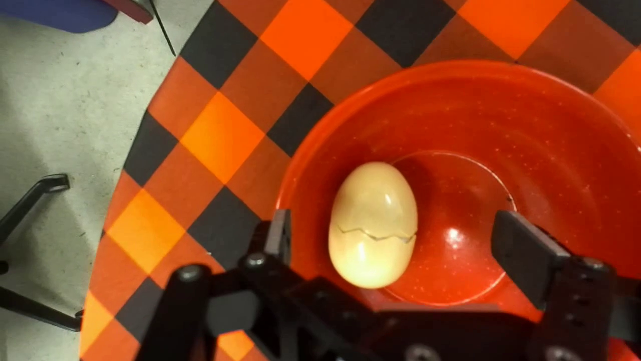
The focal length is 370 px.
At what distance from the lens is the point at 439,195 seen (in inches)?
8.05

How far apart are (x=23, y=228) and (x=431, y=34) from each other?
126.1 cm

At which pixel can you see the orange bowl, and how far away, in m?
[500, 110], 0.165 m

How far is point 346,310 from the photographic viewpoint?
88 millimetres

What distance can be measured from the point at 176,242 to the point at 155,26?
0.893 meters

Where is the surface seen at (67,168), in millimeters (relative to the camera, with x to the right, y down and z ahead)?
(-694, -36, 1004)

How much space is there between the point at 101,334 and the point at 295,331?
0.218 m

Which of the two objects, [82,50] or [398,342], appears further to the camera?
[82,50]

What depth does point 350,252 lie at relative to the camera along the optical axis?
171mm

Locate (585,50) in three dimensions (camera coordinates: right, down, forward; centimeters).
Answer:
(13.5, -6.7, 18.9)

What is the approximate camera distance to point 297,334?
0.095 meters

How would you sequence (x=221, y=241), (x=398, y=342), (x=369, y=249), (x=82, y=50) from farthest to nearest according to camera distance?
(x=82, y=50) → (x=221, y=241) → (x=369, y=249) → (x=398, y=342)

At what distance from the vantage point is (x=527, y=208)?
19.2 centimetres

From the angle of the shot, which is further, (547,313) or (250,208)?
(250,208)

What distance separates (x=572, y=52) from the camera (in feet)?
0.624

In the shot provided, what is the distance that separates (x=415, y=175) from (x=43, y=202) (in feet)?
3.836

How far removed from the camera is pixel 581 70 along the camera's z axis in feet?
0.622

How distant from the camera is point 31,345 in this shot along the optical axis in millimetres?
1080
